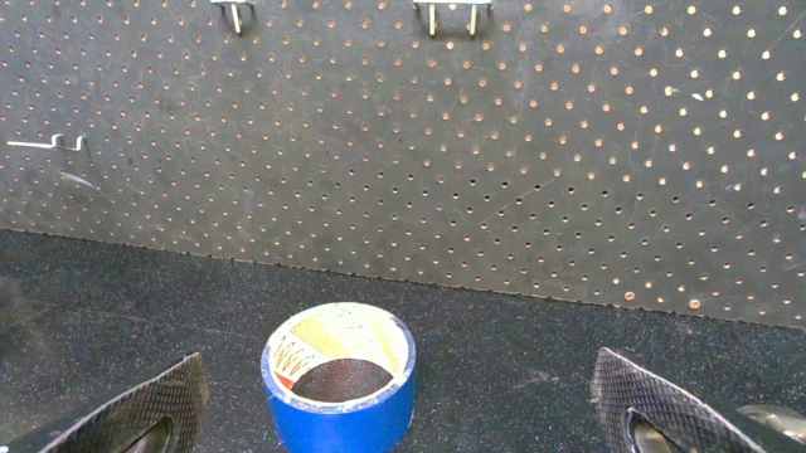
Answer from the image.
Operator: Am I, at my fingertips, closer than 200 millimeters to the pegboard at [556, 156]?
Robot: no
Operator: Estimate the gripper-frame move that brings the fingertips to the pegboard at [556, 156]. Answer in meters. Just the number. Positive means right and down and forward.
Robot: [0.115, 0.026, 0.235]
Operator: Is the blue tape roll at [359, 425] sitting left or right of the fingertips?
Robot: left
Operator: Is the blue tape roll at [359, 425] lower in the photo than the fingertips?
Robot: yes
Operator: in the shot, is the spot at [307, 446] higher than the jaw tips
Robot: no
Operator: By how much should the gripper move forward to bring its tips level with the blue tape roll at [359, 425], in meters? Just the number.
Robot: 0.073
